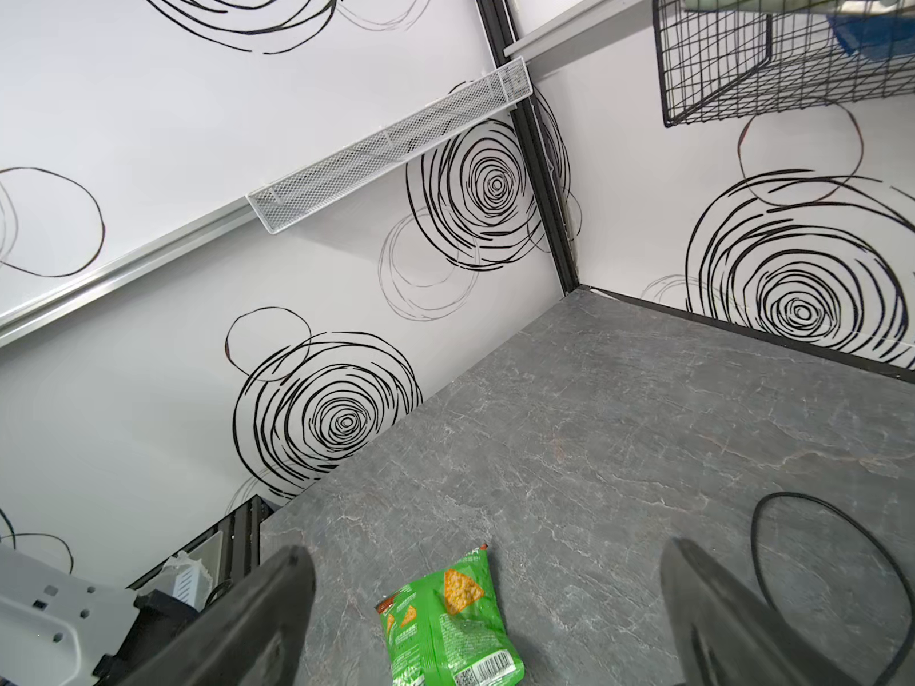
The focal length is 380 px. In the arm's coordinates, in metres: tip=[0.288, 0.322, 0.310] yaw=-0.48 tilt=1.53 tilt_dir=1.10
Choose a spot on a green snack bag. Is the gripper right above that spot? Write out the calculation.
Green snack bag: pixel (450, 646)
Spot straight below the gripper: below the picture
Error right in the picture ≈ -0.120 m
Error up in the picture ≈ 0.105 m
Picture right, in the arm's axes = (cos(yaw), sin(yaw)) = (cos(-0.48), sin(-0.48)) = (0.887, -0.462)
Picture up, in the arm's axes = (-sin(yaw), cos(yaw)) = (0.462, 0.887)
Move = error right * picture right + error up * picture up = -0.120 * (0.887, -0.462) + 0.105 * (0.462, 0.887) = (-0.058, 0.149) m
Goal = tip + move = (0.288, 0.322) + (-0.058, 0.149) = (0.230, 0.471) m
Length of the move = sqrt((-0.058)^2 + 0.149^2) = 0.160 m
Lined up (within 0.02 m)? 0.160 >= 0.02, so no
